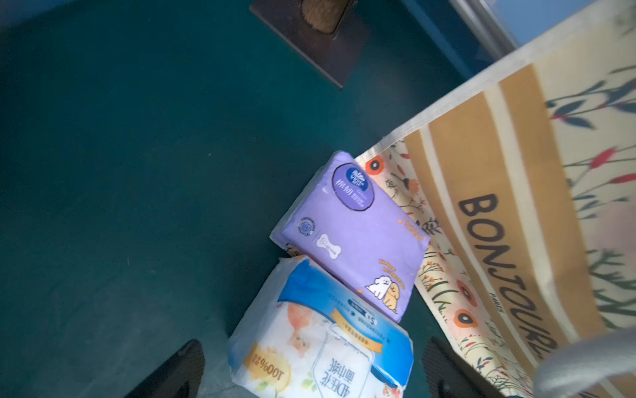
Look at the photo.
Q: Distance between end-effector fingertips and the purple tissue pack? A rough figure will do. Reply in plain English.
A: The purple tissue pack sits 0.10 meters from the gripper's fingertips.
